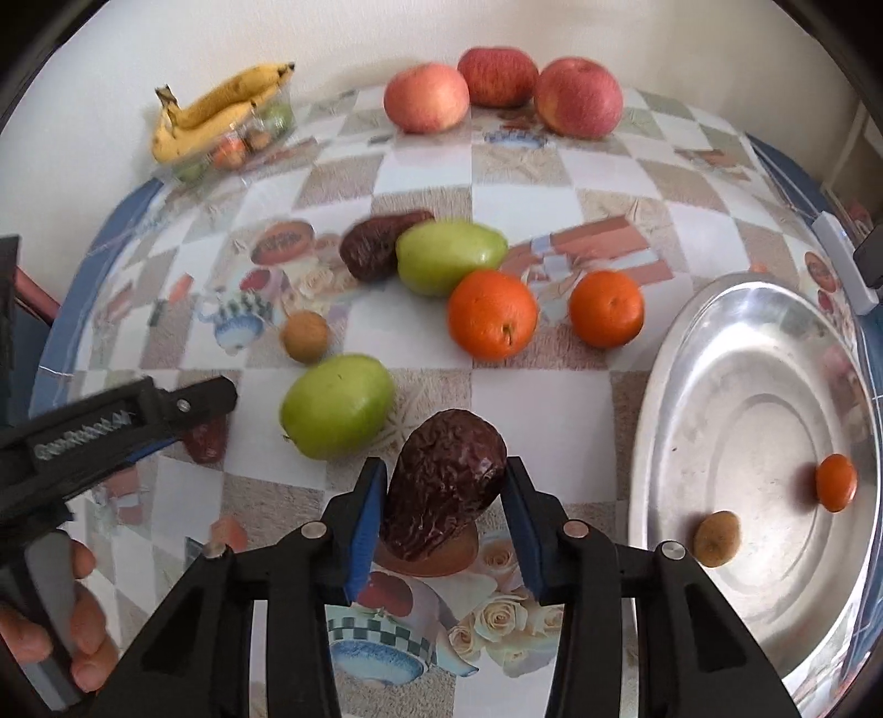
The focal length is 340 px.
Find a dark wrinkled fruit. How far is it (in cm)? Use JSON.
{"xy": [452, 462], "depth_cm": 10.4}
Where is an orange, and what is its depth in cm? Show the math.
Pixel: (491, 310)
Opposite edges: (449, 298), (532, 333)
Size in the image = sqrt((532 - 449)^2 + (333 - 298)^2) = 90 px
Physical size ≈ 3.7 cm
Depth = focal length * physical size / size in the image = 340 * 3.7 / 90 = 14.0 cm
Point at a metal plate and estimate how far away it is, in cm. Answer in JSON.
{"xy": [728, 447], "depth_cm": 12.6}
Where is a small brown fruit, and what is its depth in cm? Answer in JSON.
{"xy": [706, 549], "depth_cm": 10.1}
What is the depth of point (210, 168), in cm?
27.9
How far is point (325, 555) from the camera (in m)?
0.069
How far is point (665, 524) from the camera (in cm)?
12.0
